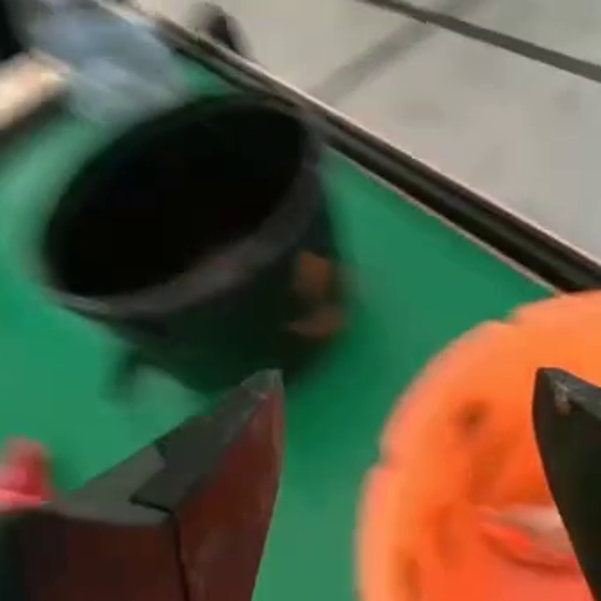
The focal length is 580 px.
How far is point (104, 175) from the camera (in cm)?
36.9
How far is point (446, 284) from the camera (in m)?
0.400
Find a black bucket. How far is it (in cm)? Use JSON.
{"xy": [189, 257], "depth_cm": 43.5}
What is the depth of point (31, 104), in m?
0.668
